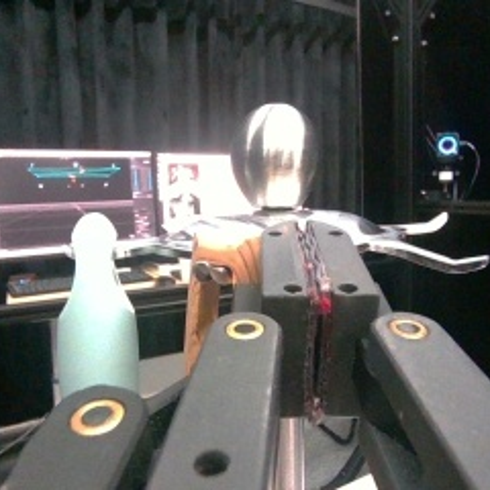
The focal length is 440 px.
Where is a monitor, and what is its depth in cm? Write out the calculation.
Location: (41, 186)
Edges: (58, 150), (58, 254)
Size in pixels = 254 − 150 = 104 px
True size ≈ 34.9 cm
Distance = focal length × true size ÷ size in pixels = 440 × 34.9 ÷ 104 = 147.7 cm
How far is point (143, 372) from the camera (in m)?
1.683
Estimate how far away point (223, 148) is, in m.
2.242
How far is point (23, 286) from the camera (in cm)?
137.1
